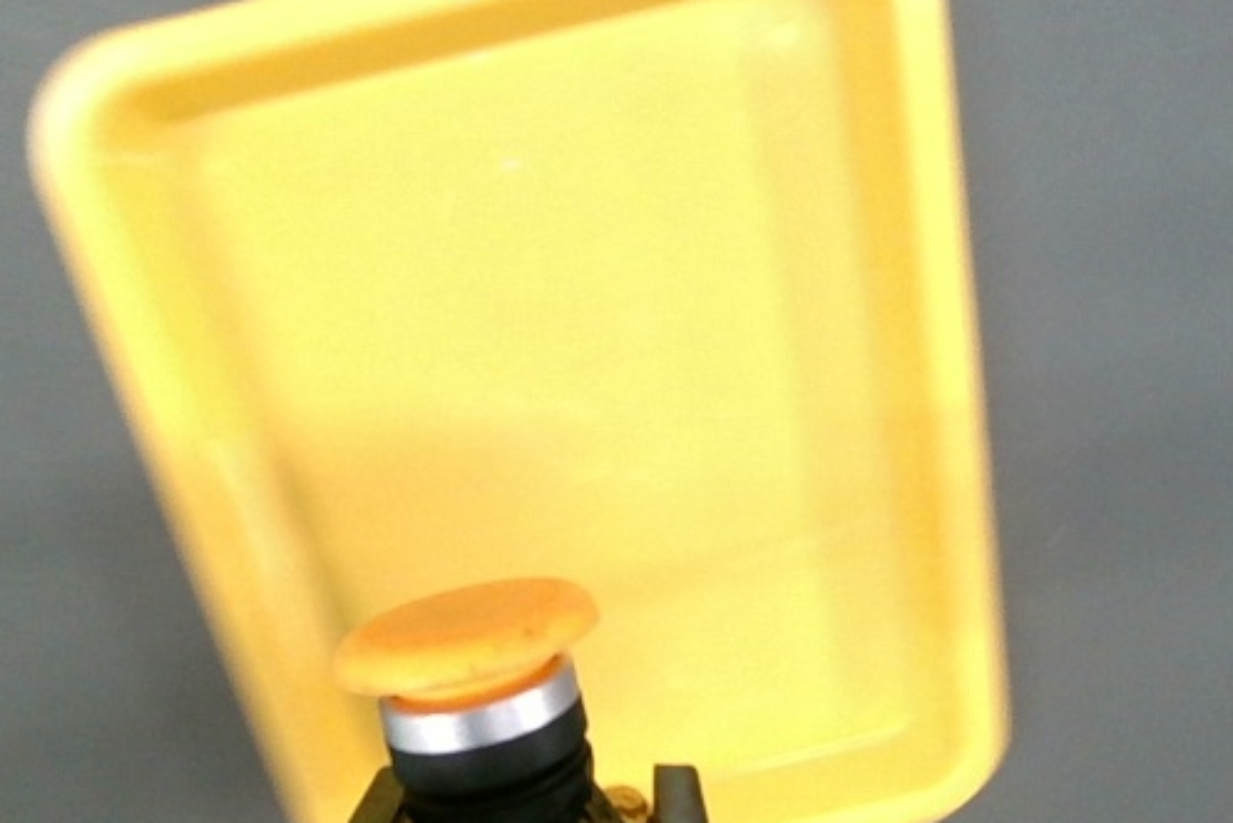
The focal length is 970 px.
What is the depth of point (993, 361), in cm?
34.3
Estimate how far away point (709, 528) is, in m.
0.358
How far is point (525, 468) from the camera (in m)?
0.345
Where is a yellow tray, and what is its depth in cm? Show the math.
Location: (525, 254)
Edge pixels: (166, 509), (973, 323)
Span in pixels = √((973 − 166)² + (509 − 323)²) = 828 px
Actual span ≈ 27.0 cm
Distance = focal length × actual span / span in pixels = 970 × 27.0 / 828 = 31.6 cm
